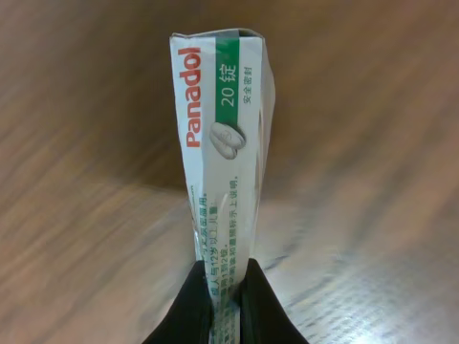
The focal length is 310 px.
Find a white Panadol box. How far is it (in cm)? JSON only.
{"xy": [222, 72], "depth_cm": 6.8}
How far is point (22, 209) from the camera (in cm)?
13.5
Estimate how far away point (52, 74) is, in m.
0.125
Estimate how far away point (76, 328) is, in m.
0.143
